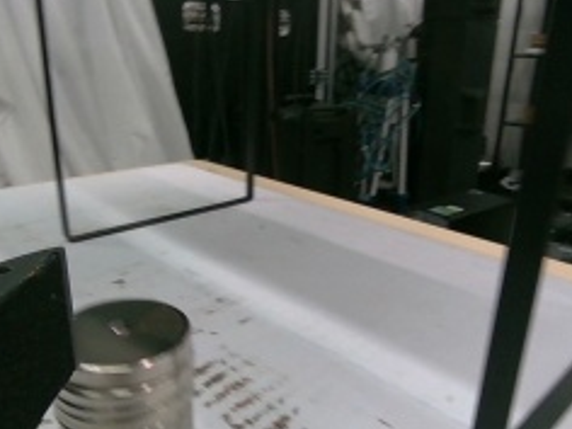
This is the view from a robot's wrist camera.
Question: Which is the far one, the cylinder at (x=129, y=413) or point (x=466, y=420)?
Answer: point (x=466, y=420)

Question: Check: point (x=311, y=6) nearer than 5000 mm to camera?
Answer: yep

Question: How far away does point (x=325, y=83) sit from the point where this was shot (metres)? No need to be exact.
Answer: roughly 2.69 m

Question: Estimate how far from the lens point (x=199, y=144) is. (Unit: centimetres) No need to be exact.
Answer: roughly 223 cm

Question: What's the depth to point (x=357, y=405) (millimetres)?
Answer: roughly 243 mm

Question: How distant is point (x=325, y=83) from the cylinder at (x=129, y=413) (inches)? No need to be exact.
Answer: roughly 105 in

